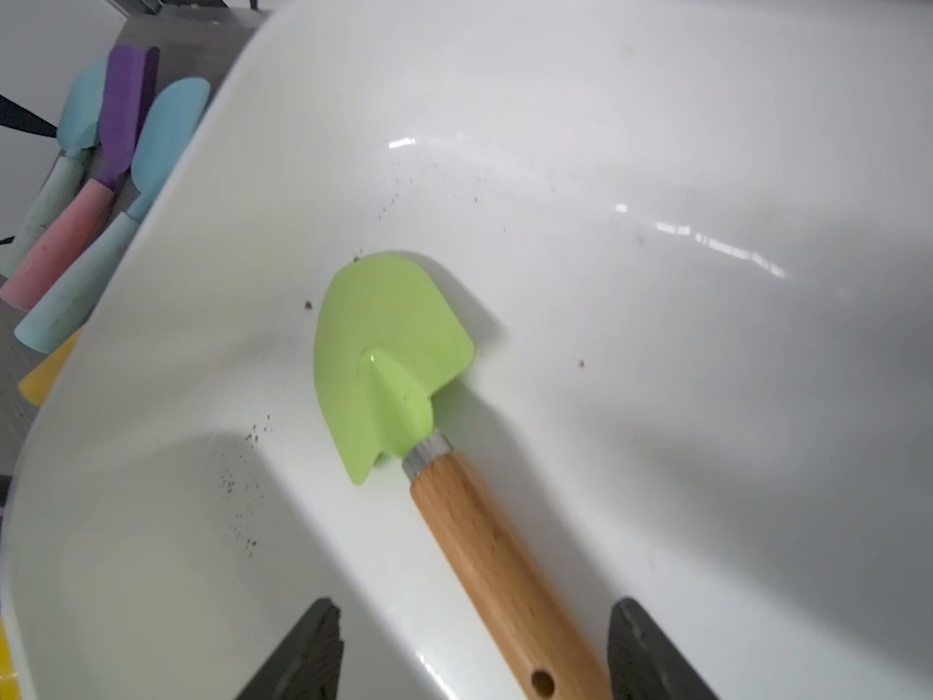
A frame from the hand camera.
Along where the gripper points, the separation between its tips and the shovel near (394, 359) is 9 cm.
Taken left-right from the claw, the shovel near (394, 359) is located 3 cm to the left.
